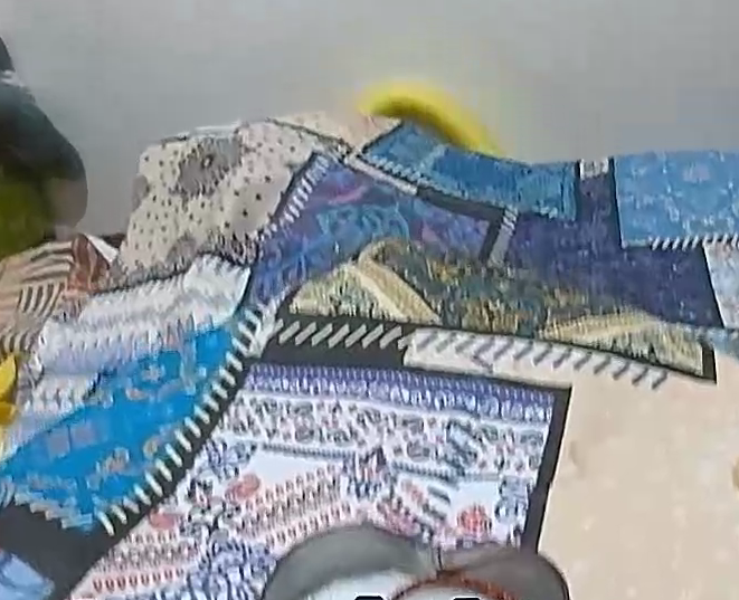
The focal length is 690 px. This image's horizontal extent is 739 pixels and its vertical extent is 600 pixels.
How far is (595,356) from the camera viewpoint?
34.0 cm

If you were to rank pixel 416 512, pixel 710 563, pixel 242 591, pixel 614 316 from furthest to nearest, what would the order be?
pixel 614 316 > pixel 416 512 > pixel 242 591 > pixel 710 563

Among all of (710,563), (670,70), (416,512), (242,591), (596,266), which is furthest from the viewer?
(670,70)

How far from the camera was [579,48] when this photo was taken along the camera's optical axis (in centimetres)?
133.3

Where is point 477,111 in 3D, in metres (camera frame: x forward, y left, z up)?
(1.464, -0.228, 0.419)

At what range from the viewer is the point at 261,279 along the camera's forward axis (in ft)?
1.910

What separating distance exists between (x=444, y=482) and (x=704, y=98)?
1309 millimetres

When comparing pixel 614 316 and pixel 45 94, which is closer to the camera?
pixel 614 316

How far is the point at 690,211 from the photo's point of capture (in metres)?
0.664

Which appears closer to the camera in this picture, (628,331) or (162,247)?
(628,331)

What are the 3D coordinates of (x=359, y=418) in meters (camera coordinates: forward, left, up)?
(0.332, 0.005, -0.057)

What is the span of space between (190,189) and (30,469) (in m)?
0.442

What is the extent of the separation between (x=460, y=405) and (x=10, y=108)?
167.8cm

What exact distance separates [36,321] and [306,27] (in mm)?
866

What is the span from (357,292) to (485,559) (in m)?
0.216

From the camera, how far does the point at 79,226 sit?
1867 mm

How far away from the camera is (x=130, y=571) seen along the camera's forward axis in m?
0.262

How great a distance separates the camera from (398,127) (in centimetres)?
94.0

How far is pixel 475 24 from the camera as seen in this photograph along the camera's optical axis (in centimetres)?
137.2

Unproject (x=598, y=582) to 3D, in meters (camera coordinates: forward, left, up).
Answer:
(0.226, -0.084, -0.100)

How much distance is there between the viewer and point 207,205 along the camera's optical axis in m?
0.677

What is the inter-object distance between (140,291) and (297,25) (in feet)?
3.344

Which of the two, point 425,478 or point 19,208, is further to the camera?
point 19,208
